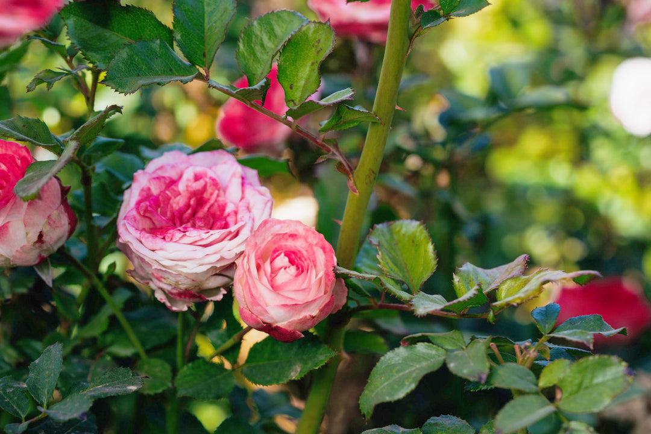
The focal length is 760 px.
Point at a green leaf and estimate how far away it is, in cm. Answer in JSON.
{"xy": [530, 286], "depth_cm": 38.4}
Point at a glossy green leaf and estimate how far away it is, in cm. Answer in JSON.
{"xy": [147, 66], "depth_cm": 42.4}
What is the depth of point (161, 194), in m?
0.453
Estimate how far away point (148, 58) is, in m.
0.426
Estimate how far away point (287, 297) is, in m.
0.407
